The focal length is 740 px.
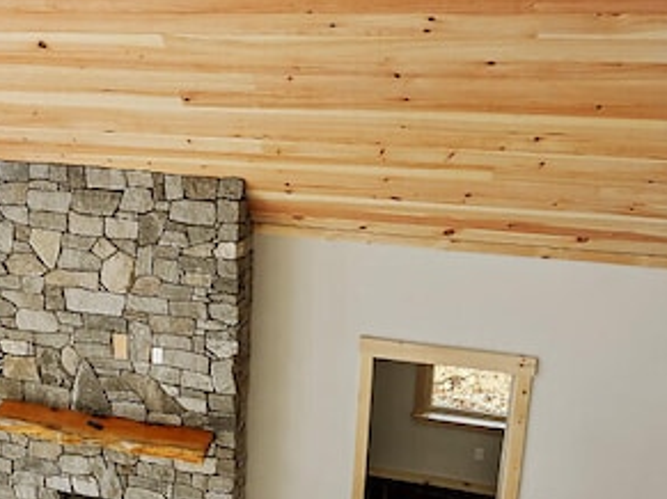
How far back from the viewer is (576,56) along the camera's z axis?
119 inches

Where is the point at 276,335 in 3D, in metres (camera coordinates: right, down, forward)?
(-0.41, 0.57, 5.04)

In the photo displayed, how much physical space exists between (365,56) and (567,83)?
0.85 metres

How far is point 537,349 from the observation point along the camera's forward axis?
4.87m

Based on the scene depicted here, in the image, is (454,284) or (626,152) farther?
(454,284)

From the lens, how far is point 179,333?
4710 mm

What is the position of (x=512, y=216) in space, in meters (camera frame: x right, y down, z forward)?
(0.99, -0.20, 4.39)

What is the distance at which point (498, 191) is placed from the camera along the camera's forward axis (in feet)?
13.6

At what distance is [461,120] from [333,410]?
7.84 feet

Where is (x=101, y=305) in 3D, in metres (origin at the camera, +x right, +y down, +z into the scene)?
(-1.53, 0.37, 4.75)

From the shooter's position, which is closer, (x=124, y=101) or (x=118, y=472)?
(x=124, y=101)

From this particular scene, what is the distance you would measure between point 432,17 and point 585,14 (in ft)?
1.78

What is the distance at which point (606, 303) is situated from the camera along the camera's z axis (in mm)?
4762

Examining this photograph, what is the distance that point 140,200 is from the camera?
447cm

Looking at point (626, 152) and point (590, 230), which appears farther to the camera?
point (590, 230)

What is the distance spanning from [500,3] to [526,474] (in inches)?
132

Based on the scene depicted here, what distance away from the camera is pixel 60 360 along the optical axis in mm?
4910

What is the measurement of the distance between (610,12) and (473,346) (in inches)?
101

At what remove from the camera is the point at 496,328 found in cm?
485

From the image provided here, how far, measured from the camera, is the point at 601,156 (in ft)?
12.3

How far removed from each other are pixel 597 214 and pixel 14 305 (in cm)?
369
